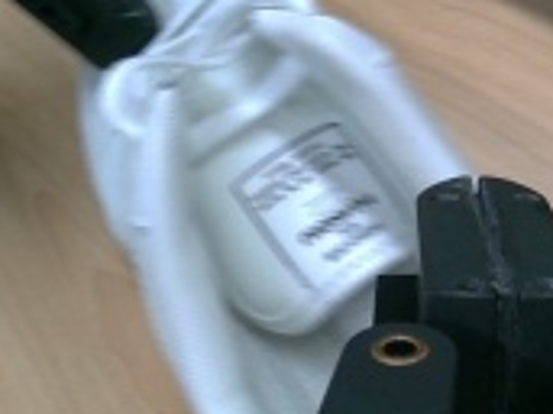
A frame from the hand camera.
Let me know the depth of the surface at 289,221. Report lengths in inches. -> roughly 7 in
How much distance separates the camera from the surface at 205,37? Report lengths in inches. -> roughly 9 in
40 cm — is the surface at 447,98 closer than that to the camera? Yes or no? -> yes
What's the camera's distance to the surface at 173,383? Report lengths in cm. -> roughly 25 cm
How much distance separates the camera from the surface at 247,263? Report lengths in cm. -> roughly 19 cm
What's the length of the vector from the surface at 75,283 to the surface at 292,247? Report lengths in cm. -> roughly 13 cm
